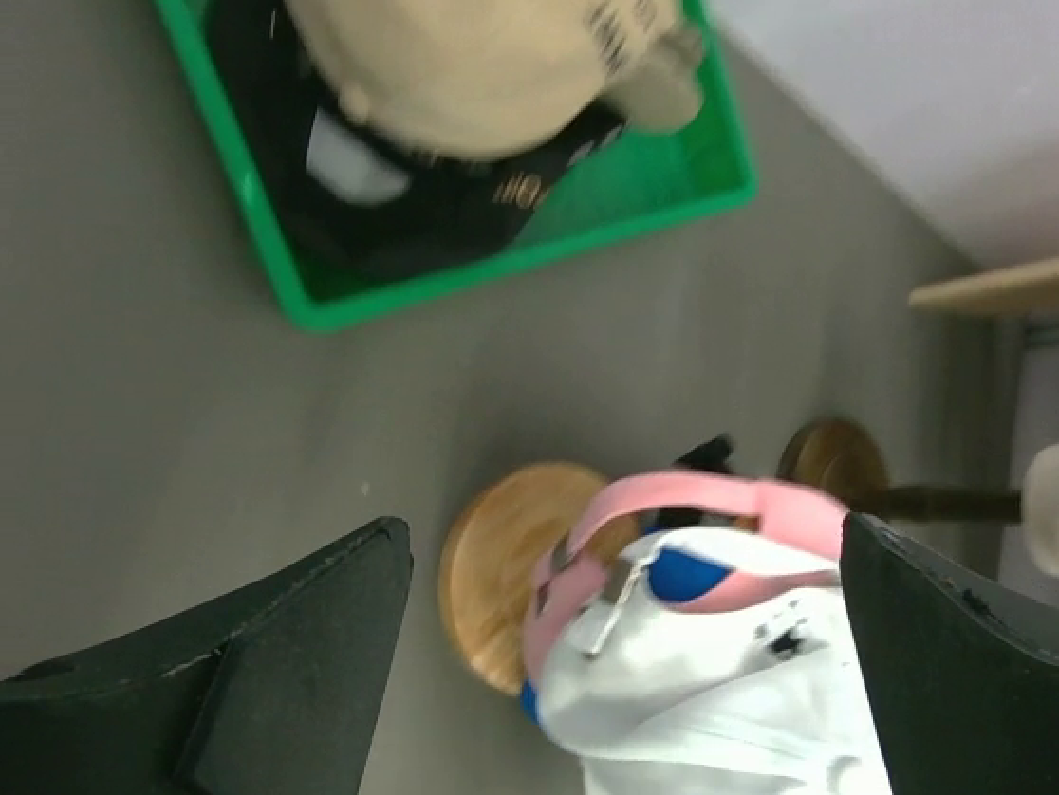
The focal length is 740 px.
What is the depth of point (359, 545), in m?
0.125
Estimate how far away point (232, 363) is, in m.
0.402
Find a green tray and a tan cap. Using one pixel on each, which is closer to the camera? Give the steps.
Green tray: pixel (642, 184), depth: about 58.3 cm
Tan cap: pixel (458, 67), depth: about 32.9 cm
Comparison: 32.9 < 58.3
Answer: tan cap
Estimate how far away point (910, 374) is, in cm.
80.7
